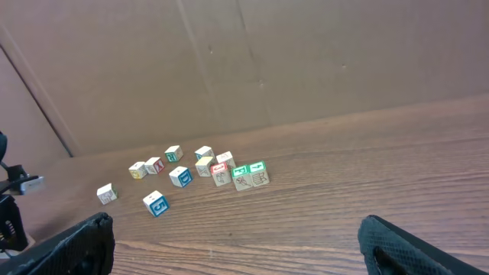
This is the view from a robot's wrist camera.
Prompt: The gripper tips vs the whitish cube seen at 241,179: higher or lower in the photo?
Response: The gripper tips are lower in the photo.

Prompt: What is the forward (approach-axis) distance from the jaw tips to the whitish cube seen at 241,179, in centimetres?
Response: 29.2 centimetres along the approach axis.

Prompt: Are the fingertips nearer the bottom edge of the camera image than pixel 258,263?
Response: No.

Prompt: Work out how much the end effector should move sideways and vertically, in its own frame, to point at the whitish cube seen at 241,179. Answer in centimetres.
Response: In the gripper frame, pointing the fingers straight at the whitish cube seen at 241,179 calls for a shift of 0.3 centimetres to the left and 17.7 centimetres down.

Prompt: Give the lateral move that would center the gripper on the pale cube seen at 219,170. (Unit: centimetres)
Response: It's 4.5 centimetres to the left.

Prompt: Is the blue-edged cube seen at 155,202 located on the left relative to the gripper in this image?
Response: Yes

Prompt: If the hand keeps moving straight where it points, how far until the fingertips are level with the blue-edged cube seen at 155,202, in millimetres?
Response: 279 millimetres ahead.

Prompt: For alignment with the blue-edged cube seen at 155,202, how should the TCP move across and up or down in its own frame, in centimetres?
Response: It's 15.7 centimetres to the left and 21.8 centimetres down in the gripper's frame.

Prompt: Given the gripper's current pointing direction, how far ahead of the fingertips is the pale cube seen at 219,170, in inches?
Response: 12.8 inches.

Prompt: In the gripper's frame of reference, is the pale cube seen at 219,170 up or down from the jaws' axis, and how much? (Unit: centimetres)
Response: The TCP, moving up or down in the gripper's own frame to center on the pale cube seen at 219,170, needs to go 18.1 centimetres down.

